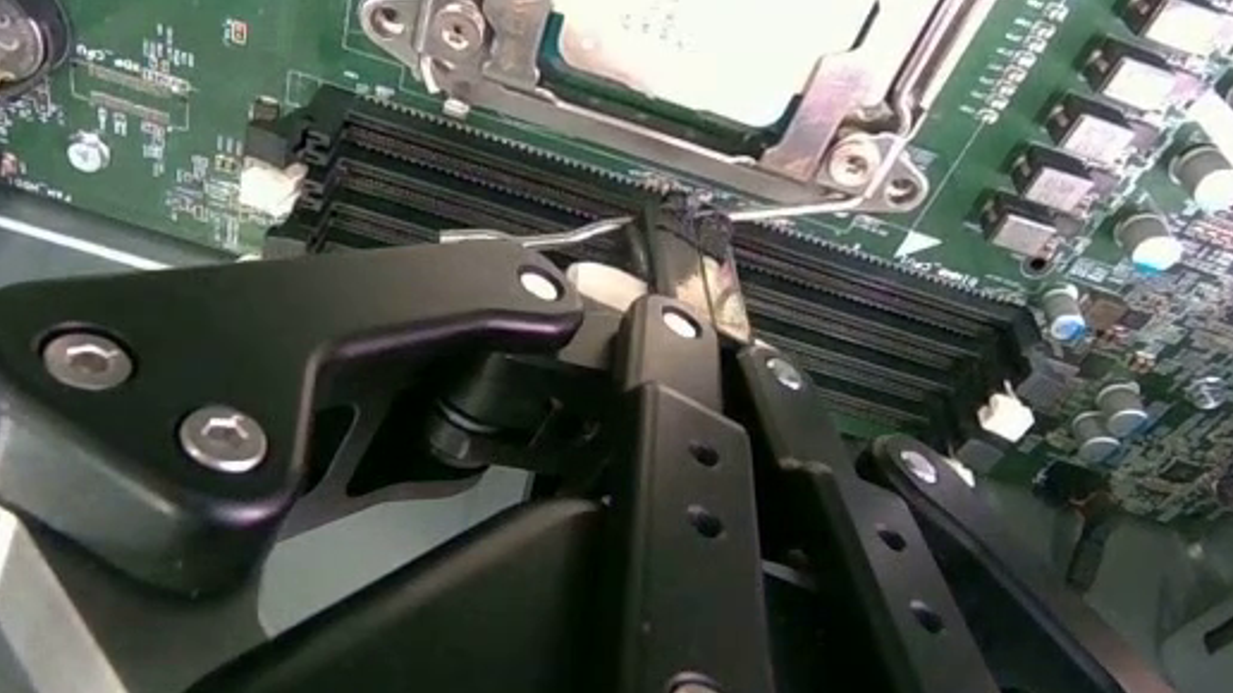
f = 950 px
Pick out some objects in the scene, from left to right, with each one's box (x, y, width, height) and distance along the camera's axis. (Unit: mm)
- silver cylindrical capacitor: [1039, 284, 48, 60], 177 mm
- silver cylindrical capacitor: [1071, 411, 50, 53], 196 mm
- silver cylindrical capacitor: [1097, 382, 52, 58], 191 mm
- silver cylindrical capacitor: [1114, 213, 69, 59], 163 mm

